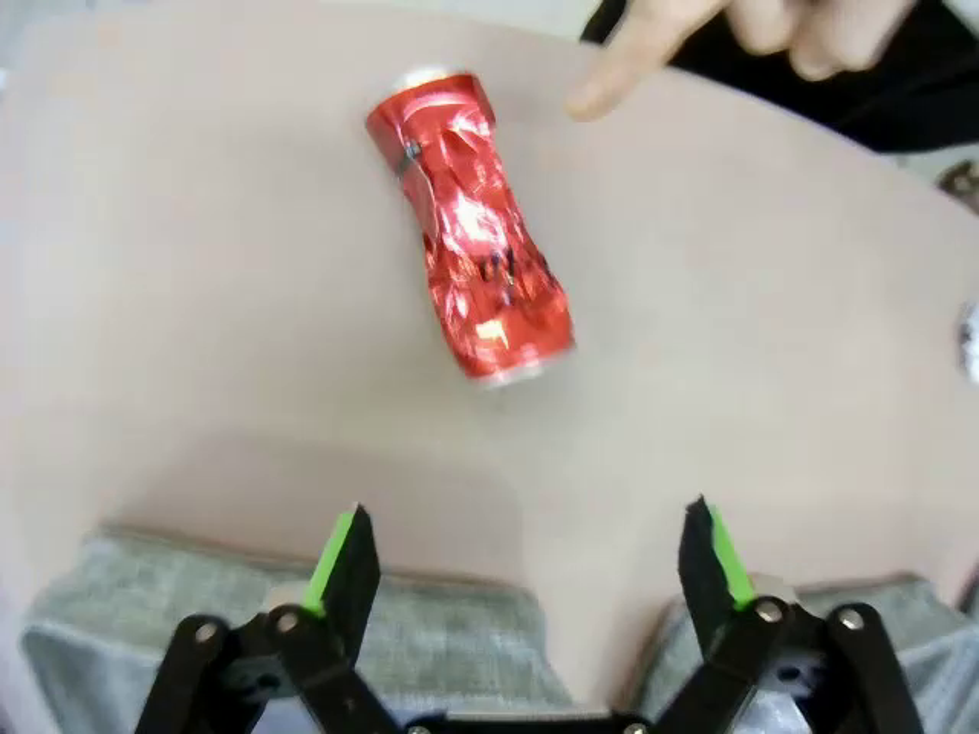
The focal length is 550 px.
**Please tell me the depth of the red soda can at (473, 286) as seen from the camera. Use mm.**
Looks like 213 mm.

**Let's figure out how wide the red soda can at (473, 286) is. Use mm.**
Roughly 41 mm.

